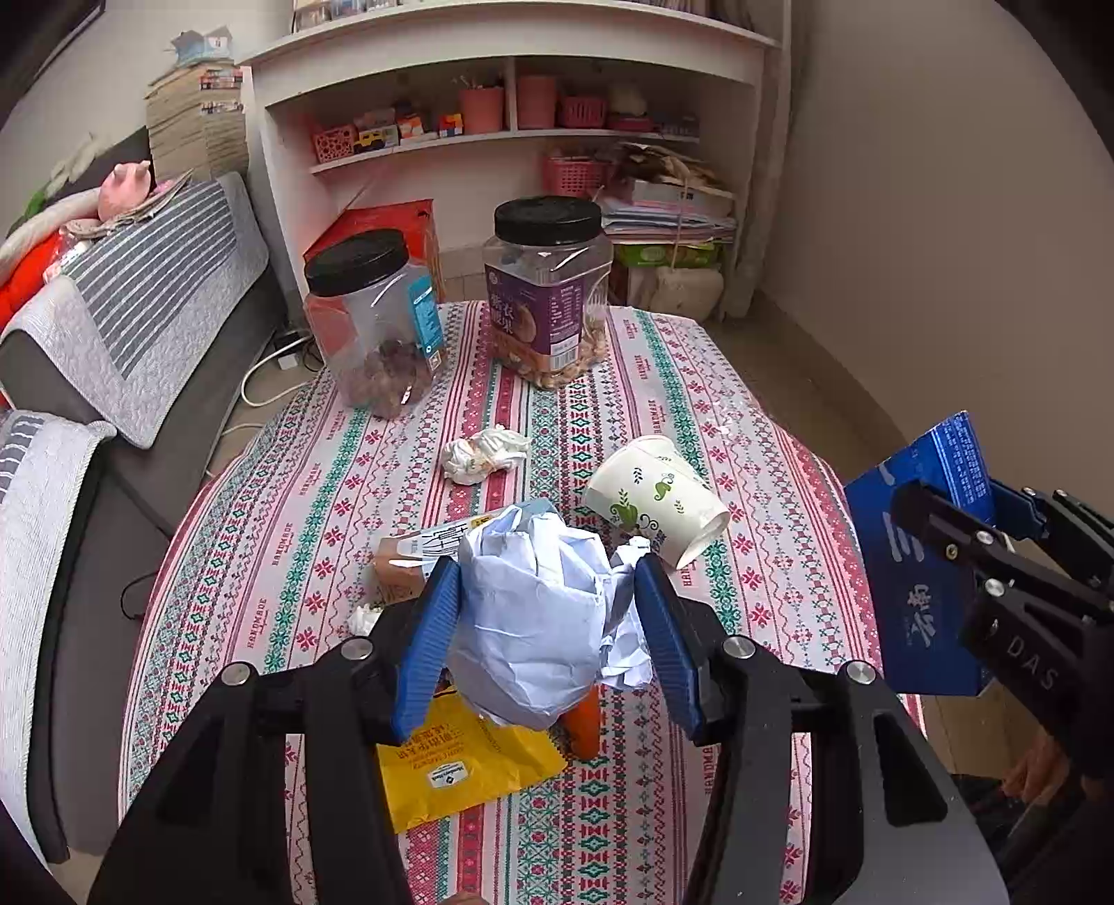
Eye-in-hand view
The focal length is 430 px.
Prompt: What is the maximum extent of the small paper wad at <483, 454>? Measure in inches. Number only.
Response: 2.8

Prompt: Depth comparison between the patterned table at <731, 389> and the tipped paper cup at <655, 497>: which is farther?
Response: patterned table

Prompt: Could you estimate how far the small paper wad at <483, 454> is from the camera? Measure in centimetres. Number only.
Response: 32.4

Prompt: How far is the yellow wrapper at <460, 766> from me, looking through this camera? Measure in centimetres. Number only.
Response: 19.3

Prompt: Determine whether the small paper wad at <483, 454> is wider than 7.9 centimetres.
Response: Nope

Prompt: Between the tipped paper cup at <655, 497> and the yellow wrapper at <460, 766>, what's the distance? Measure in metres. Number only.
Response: 0.204

